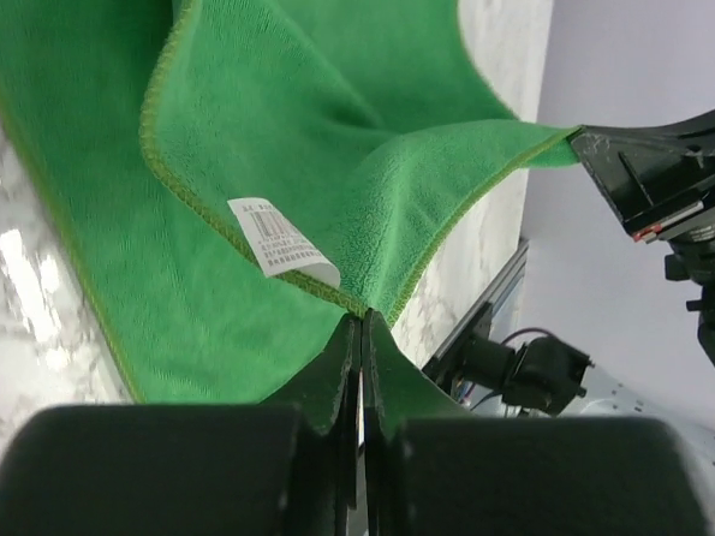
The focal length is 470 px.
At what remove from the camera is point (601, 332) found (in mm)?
844

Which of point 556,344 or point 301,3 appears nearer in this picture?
point 301,3

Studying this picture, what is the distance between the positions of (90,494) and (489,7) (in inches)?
19.97

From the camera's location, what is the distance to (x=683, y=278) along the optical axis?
0.418m

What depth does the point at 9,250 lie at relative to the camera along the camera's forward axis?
6.17 inches

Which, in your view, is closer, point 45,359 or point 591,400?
point 45,359

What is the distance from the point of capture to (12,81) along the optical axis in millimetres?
144

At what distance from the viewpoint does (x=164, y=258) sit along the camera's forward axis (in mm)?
207

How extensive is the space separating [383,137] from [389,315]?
158 millimetres

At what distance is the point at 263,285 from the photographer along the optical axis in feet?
0.867

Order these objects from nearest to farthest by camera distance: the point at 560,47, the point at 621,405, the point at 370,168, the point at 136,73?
the point at 136,73
the point at 370,168
the point at 621,405
the point at 560,47

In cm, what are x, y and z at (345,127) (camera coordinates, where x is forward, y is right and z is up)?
(27.4, -0.7, 8.2)

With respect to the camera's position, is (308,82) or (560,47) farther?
(560,47)

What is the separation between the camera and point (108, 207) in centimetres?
18.0

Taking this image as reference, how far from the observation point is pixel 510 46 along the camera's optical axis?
51.3cm

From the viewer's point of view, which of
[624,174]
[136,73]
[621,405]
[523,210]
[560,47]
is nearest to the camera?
[136,73]

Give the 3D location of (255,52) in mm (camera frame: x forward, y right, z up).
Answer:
(213, -47, 99)

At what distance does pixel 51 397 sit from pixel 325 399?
0.505 ft

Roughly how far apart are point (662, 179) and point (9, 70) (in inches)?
14.69

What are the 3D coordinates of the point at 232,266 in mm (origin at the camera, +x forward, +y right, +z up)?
(242, -64, 1)

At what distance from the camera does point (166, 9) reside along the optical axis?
7.04 inches

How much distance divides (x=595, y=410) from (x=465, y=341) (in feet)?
0.555

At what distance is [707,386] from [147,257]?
35.87 inches
